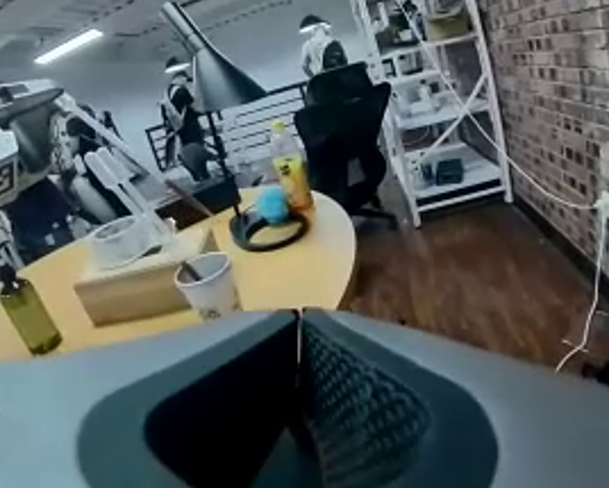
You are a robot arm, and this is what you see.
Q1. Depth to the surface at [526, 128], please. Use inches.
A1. 56.2 in

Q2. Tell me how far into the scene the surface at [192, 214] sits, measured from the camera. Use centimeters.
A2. 88.9 cm

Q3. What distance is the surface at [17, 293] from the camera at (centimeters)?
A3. 45.3 cm

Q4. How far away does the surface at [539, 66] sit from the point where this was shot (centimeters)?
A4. 109.7 cm

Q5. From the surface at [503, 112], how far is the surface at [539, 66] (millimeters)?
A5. 539 mm

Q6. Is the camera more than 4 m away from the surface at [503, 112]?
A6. nope

